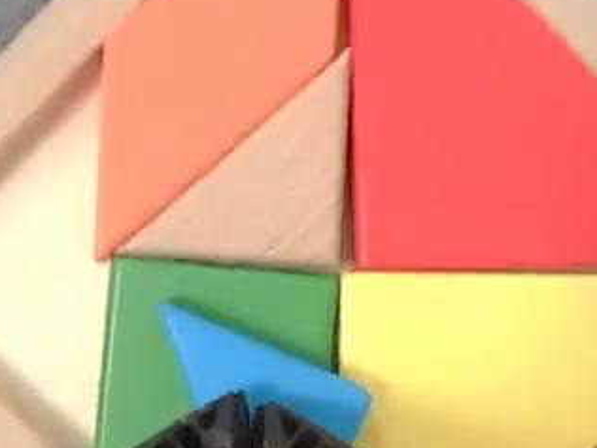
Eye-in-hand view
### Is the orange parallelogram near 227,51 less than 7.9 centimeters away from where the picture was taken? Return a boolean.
False

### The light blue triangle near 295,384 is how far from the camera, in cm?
~12.8 centimeters

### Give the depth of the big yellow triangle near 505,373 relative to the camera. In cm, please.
~13.7 centimeters

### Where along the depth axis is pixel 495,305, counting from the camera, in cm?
~13.7 centimeters

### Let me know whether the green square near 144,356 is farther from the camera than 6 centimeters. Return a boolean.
True

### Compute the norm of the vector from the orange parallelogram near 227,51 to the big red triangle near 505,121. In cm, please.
~4.5 centimeters

